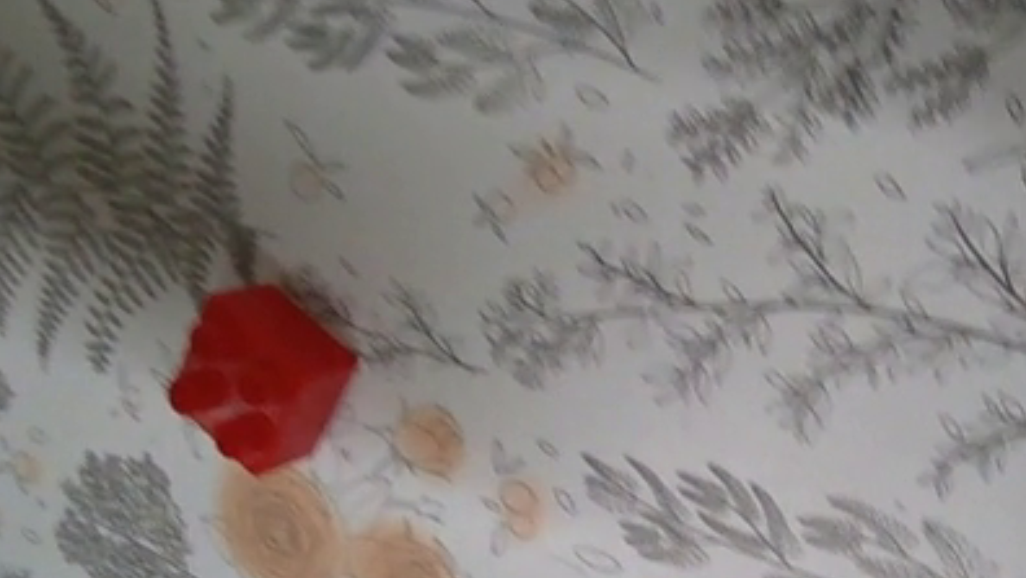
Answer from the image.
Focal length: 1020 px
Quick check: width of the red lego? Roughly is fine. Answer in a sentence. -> A gripper closing on the red lego needs an opening of about 37 millimeters.
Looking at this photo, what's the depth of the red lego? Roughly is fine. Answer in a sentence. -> Relative to the camera, the red lego sits at a depth of 224 millimeters.
